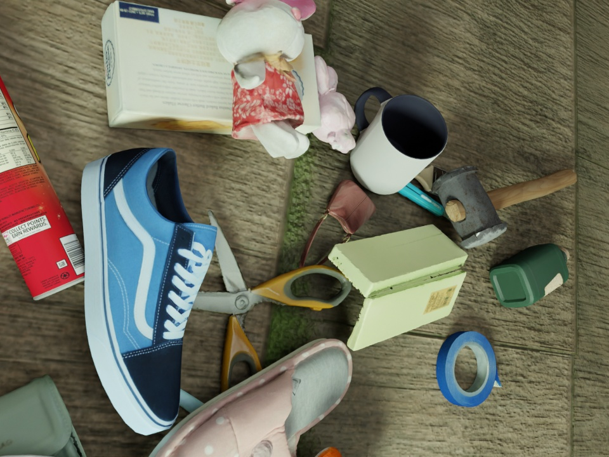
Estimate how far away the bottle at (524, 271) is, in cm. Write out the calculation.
Opposite edges: (495, 294), (567, 255)
Actual size ~ 11.4 cm
Apparent size = sqrt((567 - 495)**2 + (294 - 255)**2) = 82 px
Focal length ~ 580 px
Depth = focal length * actual size / apparent size = 580 * 11.4 / 82 = 80.6 cm
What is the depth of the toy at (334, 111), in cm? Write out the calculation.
Opposite edges: (317, 56), (346, 153)
Actual size ~ 11.5 cm
Apparent size = sqrt((346 - 317)**2 + (153 - 56)**2) = 101 px
Depth = focal length * actual size / apparent size = 580 * 11.5 / 101 = 66.0 cm
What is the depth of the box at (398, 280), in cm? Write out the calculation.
Opposite edges: (347, 279), (467, 253)
Actual size ~ 13.9 cm
Apparent size = sqrt((467 - 347)**2 + (279 - 253)**2) = 123 px
Depth = focal length * actual size / apparent size = 580 * 13.9 / 123 = 65.5 cm
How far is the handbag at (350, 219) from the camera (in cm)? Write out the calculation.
Opposite edges: (362, 189), (299, 267)
Actual size ~ 11.2 cm
Apparent size = sqrt((362 - 299)**2 + (267 - 189)**2) = 100 px
Depth = focal length * actual size / apparent size = 580 * 11.2 / 100 = 65.0 cm
